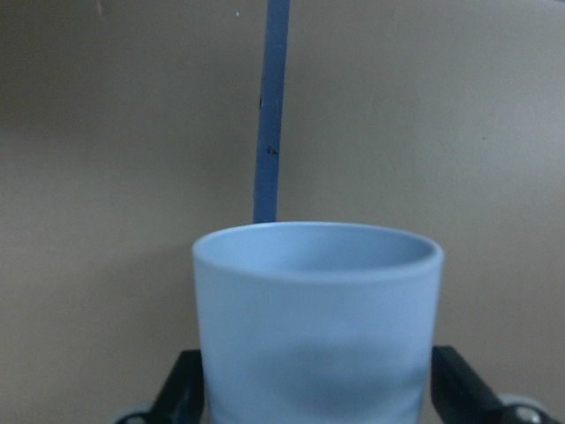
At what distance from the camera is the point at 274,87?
0.180m

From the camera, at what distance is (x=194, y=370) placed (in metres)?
0.135

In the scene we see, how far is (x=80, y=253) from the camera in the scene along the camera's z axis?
161mm

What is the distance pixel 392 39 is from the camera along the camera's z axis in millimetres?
193

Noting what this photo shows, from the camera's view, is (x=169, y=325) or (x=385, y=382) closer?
(x=385, y=382)

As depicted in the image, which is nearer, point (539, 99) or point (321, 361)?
point (321, 361)

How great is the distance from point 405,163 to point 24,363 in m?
0.180

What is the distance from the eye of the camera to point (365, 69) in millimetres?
190

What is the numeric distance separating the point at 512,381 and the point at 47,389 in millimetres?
209

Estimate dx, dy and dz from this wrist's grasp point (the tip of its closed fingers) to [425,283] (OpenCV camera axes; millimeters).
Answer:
(44, -30, 3)

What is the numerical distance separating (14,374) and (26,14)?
139 mm

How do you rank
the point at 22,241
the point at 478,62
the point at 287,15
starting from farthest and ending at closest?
the point at 478,62 > the point at 287,15 > the point at 22,241

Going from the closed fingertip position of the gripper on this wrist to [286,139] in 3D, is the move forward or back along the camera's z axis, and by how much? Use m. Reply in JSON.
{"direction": "forward", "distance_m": 0.020}

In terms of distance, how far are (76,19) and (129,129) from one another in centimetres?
4.8

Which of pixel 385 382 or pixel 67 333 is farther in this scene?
pixel 67 333

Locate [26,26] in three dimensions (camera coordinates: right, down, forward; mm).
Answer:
(-101, -73, 159)

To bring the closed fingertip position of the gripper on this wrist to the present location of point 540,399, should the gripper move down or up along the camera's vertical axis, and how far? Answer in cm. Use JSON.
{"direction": "down", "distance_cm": 3.6}

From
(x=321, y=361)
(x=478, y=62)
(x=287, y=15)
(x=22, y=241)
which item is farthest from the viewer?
(x=478, y=62)

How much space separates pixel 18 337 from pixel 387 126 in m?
0.177

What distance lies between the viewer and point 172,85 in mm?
171

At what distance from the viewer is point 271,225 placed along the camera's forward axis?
16.8 cm

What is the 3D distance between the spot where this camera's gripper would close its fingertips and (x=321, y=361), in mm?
59

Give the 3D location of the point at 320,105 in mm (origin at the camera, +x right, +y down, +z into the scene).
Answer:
(17, -49, 185)

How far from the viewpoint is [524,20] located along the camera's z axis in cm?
21.0

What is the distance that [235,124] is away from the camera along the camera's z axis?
0.176 m

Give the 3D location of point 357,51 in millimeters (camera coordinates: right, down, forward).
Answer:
(34, -75, 189)

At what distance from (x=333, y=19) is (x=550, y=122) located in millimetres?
125
